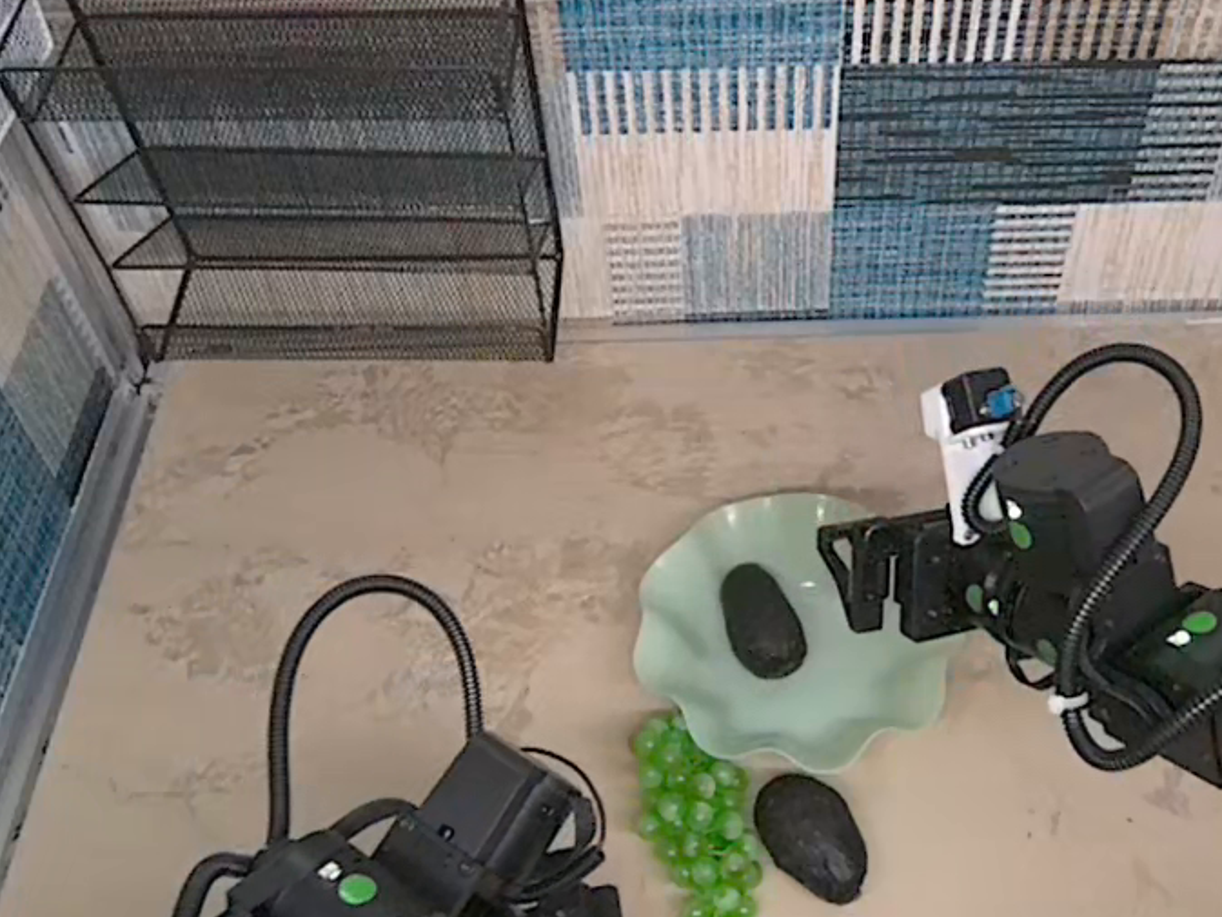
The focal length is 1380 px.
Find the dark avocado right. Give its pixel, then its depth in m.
(767, 632), 0.986 m
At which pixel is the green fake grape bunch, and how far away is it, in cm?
(701, 803), 89.2 cm
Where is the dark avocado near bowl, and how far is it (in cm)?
(807, 825), 88.5 cm
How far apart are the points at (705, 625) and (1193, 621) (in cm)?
44.6
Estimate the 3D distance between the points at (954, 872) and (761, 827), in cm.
13.2
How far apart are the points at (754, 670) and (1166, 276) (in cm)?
55.8
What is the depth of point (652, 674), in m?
0.955
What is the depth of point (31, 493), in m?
1.118
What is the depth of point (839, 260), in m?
1.226
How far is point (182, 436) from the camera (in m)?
1.176
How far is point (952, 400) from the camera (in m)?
0.762
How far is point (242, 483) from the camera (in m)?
1.133
